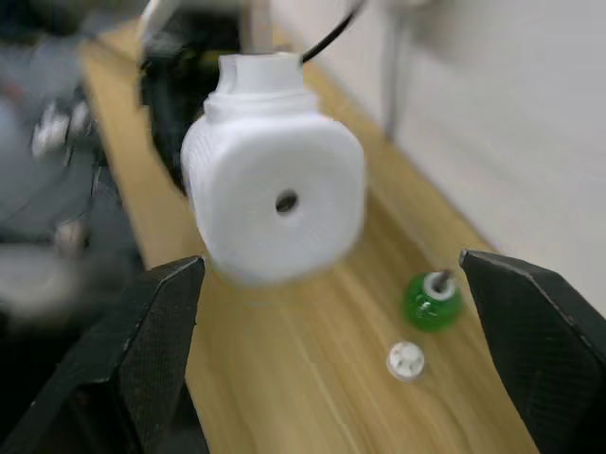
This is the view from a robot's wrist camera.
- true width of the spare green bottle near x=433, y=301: 4.7cm.
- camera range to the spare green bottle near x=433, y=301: 28.5cm.
